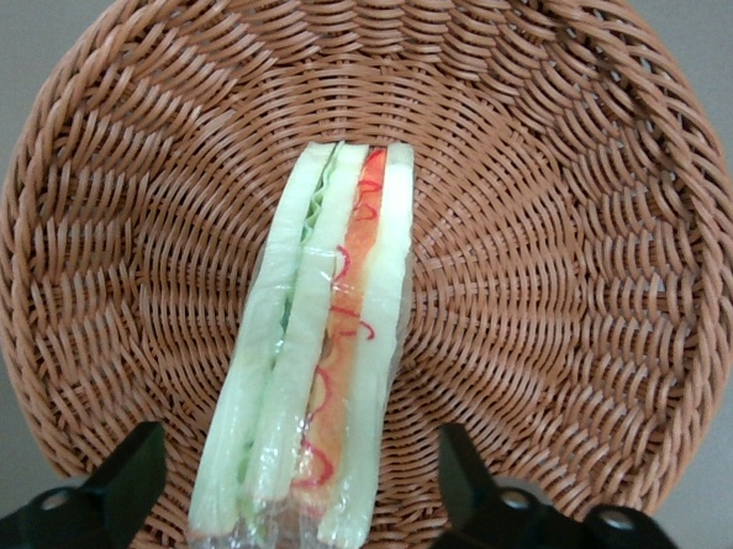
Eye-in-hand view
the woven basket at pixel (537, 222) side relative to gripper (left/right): right
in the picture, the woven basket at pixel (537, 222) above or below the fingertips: above
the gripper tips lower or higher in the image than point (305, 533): higher
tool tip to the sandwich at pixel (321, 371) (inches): 1.5
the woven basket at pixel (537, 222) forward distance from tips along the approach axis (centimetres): 6.2
